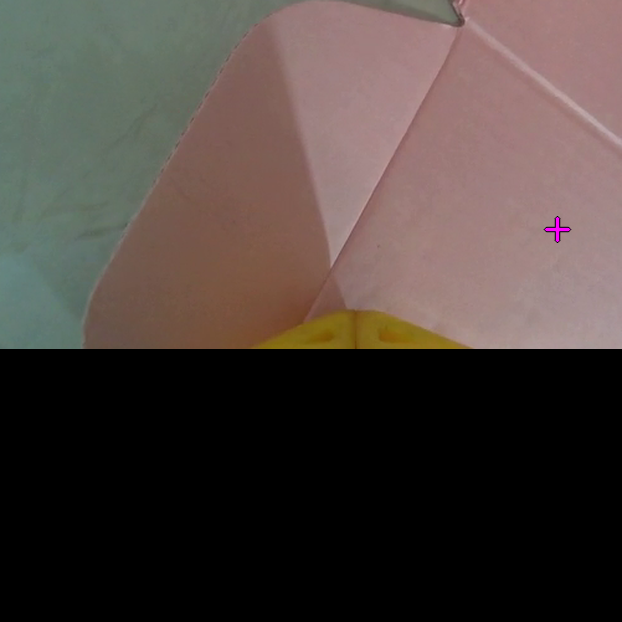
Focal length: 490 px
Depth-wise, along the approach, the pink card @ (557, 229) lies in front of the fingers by 1.9 cm.
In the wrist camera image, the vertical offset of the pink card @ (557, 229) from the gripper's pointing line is 1.2 cm up.
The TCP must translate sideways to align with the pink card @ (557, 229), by 4.4 cm to the right.
